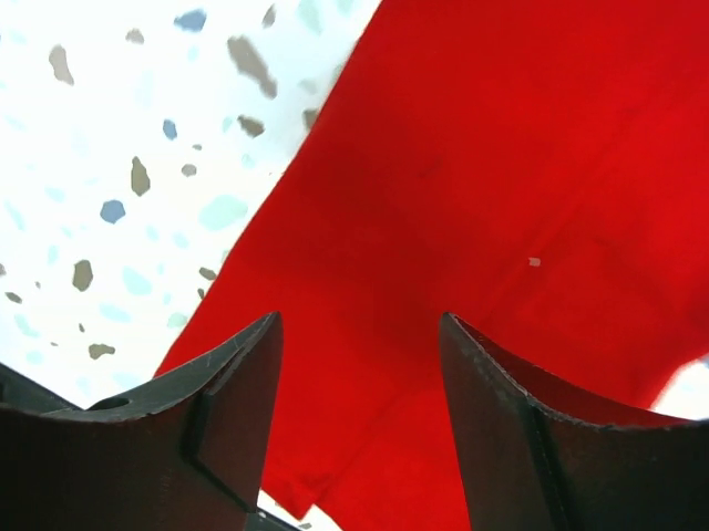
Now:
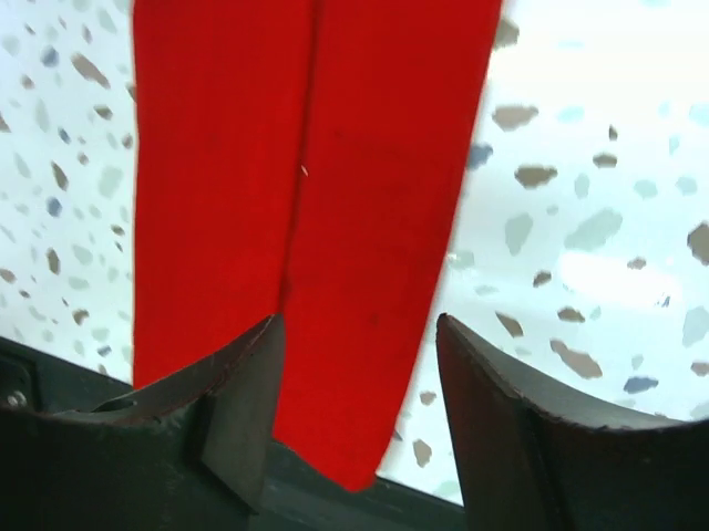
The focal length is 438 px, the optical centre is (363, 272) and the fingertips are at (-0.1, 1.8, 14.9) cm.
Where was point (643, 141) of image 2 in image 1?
out of view
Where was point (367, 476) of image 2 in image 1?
out of view
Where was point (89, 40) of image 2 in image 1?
[268, 22]
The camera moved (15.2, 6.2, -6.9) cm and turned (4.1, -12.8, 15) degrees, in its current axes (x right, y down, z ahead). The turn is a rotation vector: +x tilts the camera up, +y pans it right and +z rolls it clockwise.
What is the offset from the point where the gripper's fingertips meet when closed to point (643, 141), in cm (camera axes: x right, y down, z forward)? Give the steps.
In image 1: out of view, so can't triangulate
Depth by eye ≈ 19.6 cm
Right of the camera ≈ 12.7 cm
Down from the camera ≈ -6.0 cm
From the fingertips = (right, down, depth) - fingertips = (12.7, -6.0, 19.6) - (-0.1, 1.8, 14.9) = (12.8, -7.8, 4.7) cm
Would closing now pinch that exact spot? no
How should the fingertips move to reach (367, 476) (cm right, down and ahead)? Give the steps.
In image 1: out of view, so can't triangulate
Depth by eye ≈ 28.9 cm
Right of the camera = (x - centre x) * depth / focal length = (367 - 363) * 28.9 / 438 = 0.3 cm
Down from the camera = (y - centre y) * depth / focal length = (476 - 272) * 28.9 / 438 = 13.5 cm
From the fingertips = (right, down, depth) - fingertips = (0.3, 13.5, 28.9) - (-0.1, 1.8, 14.9) = (0.4, 11.7, 14.0) cm
Would closing now pinch that exact spot? no
